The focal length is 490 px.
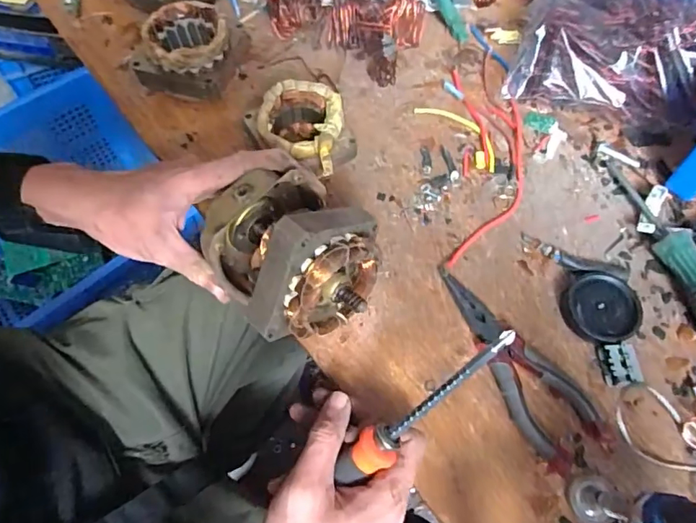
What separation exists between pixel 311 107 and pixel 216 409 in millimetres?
350

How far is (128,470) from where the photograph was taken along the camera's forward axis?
1.541ft

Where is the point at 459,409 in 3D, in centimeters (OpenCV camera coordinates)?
(7.8, 10.3, 34.4)

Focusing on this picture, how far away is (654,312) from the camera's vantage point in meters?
0.374

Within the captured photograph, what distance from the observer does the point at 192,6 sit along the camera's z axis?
0.439 meters

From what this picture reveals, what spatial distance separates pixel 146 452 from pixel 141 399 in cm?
5.1

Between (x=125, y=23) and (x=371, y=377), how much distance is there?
0.444 meters

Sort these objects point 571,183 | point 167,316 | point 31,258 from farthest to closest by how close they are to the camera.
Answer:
point 31,258, point 167,316, point 571,183

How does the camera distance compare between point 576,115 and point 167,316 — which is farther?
point 167,316

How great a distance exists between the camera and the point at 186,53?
0.411 metres

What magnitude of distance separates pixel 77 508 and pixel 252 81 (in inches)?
16.32

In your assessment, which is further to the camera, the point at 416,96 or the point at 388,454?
the point at 416,96

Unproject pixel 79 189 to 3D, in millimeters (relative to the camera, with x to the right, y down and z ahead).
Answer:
(-189, -51, 345)

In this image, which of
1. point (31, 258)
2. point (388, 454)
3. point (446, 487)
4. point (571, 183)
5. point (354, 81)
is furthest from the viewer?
point (31, 258)

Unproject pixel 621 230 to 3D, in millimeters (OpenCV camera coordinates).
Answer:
(225, -25, 404)

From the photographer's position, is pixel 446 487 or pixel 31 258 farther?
pixel 31 258

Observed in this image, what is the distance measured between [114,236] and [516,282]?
30.2 centimetres

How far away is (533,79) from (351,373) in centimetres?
30.6

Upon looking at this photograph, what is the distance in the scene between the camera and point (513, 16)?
0.508m

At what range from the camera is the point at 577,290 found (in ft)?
1.206

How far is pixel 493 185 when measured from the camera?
422 millimetres

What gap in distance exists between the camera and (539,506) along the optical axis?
1.034ft

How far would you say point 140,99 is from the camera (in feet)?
1.532
